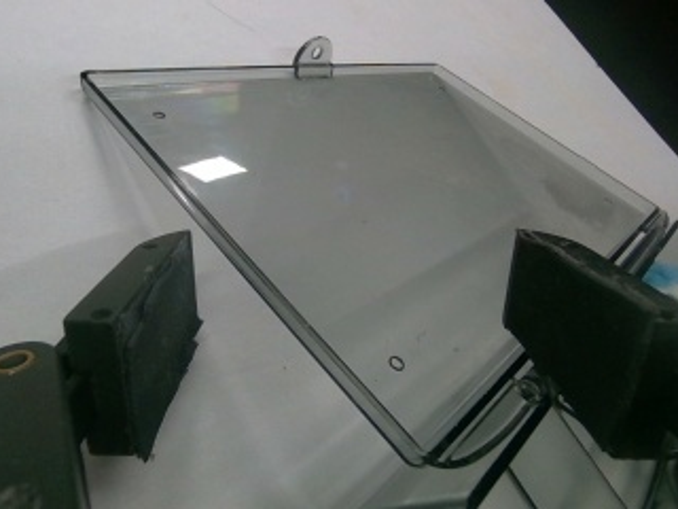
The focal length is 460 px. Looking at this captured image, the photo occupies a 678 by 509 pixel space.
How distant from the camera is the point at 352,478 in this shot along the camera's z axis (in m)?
0.111

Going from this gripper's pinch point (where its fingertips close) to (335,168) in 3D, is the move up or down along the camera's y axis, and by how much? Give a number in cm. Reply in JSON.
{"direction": "up", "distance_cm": 3.3}

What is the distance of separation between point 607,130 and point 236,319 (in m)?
0.363

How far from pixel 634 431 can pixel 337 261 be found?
0.287 ft

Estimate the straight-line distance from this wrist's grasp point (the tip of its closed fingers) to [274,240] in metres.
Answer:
0.027

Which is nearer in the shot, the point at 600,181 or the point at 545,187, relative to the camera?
the point at 545,187

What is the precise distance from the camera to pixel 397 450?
114 mm

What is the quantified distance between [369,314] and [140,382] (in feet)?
0.254

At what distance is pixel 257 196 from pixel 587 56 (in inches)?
17.76

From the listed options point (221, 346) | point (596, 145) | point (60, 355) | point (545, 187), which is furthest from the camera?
point (596, 145)

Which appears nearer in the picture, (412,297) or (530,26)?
(412,297)

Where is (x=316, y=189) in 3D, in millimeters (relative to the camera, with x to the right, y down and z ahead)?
(-8, -21, 153)

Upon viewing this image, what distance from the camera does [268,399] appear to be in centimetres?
10.9

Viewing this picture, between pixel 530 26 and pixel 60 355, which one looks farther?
pixel 530 26

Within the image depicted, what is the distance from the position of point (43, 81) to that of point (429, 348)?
0.428 ft

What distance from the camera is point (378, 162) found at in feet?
0.593

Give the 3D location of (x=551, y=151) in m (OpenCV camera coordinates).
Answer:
(0.127, -0.062, 0.286)

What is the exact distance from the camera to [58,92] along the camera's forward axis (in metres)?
0.118

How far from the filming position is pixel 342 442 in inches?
4.49

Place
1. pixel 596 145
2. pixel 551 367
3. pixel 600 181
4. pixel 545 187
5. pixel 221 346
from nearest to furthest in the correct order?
pixel 551 367
pixel 221 346
pixel 545 187
pixel 600 181
pixel 596 145

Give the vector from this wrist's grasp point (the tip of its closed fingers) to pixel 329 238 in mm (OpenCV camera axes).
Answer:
(-5, -7, 30)

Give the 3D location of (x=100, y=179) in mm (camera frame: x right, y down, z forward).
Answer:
(-61, -19, 113)

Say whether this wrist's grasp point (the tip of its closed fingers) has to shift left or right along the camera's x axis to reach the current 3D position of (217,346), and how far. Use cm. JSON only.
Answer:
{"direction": "left", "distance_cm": 3.1}

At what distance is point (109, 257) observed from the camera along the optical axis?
10.4 cm

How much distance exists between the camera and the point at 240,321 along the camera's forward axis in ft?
0.379

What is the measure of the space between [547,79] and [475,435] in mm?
349

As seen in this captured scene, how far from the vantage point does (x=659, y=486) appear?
165 mm
